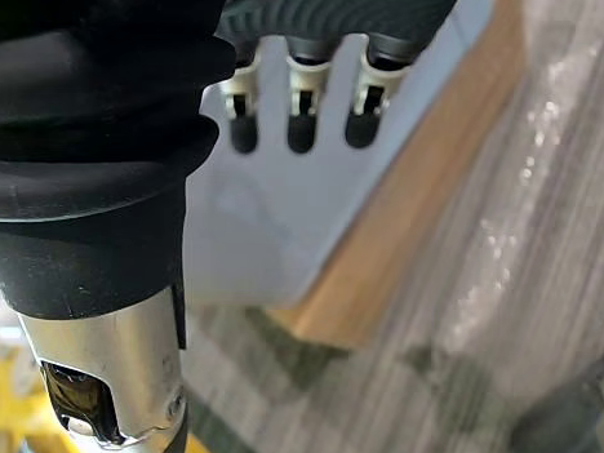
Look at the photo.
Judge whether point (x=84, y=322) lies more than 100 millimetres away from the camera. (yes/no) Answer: No.
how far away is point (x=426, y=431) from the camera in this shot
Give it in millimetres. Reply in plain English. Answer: The distance from the camera to point (x=426, y=431) is 559 millimetres.
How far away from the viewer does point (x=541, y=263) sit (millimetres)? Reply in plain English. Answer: The camera sees point (x=541, y=263) at a depth of 567 millimetres.
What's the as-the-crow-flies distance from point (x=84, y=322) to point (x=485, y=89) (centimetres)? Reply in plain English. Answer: Taking depth into account, point (x=84, y=322) and point (x=485, y=89) are 61.2 centimetres apart.
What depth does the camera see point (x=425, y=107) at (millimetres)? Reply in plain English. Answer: The range from the camera to point (x=425, y=107) is 469 millimetres.
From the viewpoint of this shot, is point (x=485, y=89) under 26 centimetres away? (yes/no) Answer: No.
